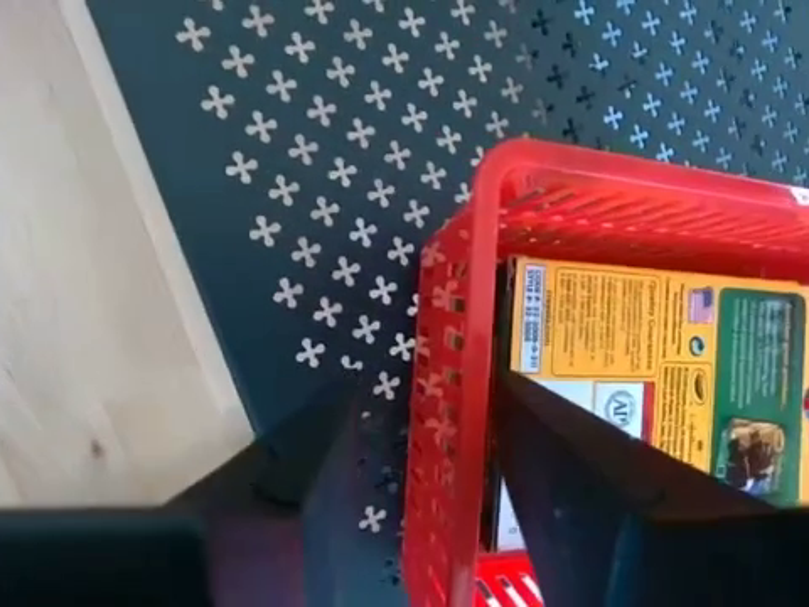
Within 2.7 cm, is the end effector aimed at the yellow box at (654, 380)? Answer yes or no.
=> No
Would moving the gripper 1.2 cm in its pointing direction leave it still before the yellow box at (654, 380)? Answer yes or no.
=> Yes
